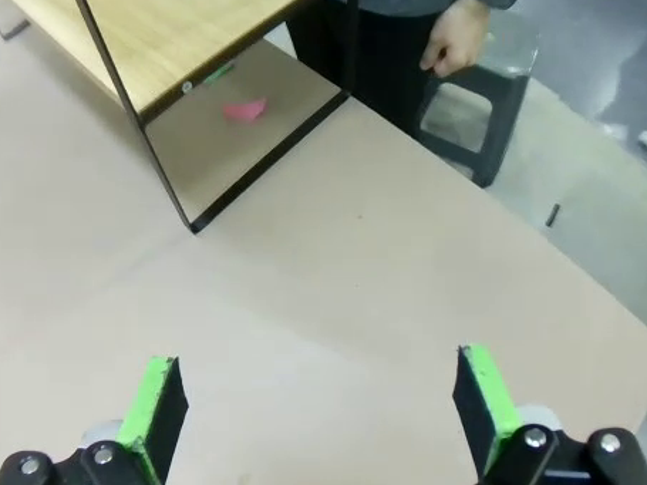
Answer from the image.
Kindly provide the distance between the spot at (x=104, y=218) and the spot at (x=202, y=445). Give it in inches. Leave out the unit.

8.6

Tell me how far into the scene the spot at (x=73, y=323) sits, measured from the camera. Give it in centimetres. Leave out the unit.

39.1

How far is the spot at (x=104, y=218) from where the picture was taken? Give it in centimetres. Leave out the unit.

43.1

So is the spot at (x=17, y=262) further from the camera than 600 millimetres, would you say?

no

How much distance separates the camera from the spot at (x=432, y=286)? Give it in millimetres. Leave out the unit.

410

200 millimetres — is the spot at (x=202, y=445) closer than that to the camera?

no

